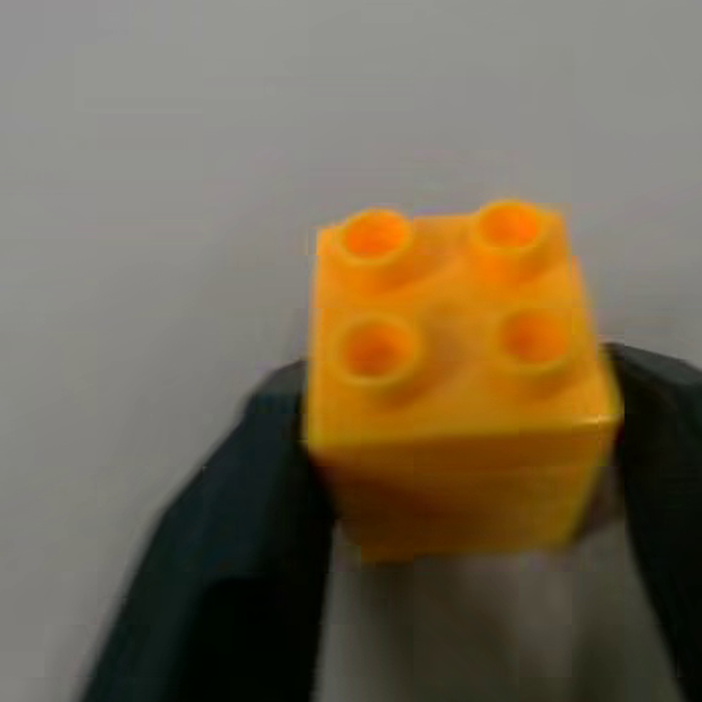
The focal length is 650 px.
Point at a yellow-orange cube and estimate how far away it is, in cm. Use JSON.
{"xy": [463, 409], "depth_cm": 7.1}
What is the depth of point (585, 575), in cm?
8.9
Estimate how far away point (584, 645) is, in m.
0.085
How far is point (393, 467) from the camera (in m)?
0.073
